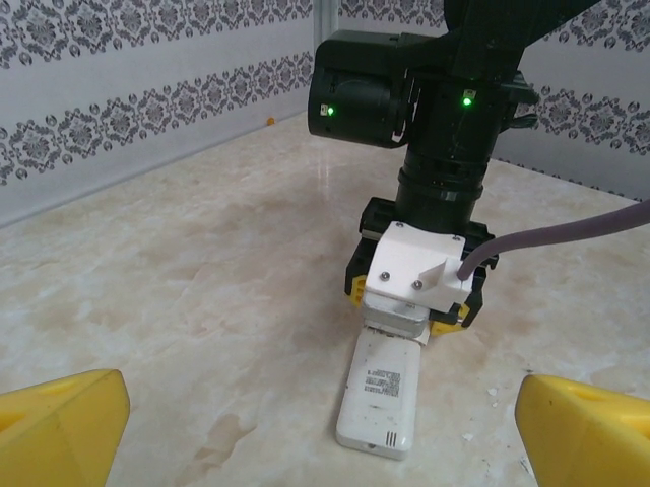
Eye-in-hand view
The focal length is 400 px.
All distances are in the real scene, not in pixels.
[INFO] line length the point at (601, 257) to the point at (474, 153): 314 millimeters
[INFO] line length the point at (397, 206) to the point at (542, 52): 509 millimeters
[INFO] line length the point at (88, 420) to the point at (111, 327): 329 millimeters
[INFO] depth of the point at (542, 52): 609 millimeters
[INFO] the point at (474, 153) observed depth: 247 millimeters
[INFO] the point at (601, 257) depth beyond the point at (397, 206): 163 millimeters
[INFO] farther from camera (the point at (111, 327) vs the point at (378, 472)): the point at (111, 327)
